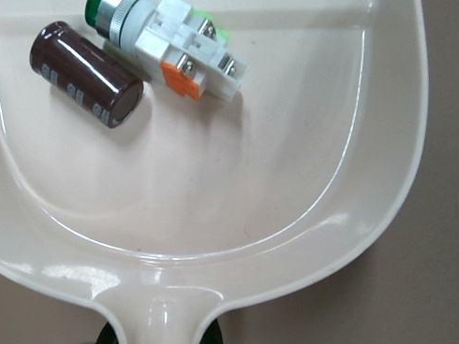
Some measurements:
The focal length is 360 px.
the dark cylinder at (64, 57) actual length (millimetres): 64
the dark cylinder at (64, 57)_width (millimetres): 30
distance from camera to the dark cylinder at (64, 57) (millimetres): 194
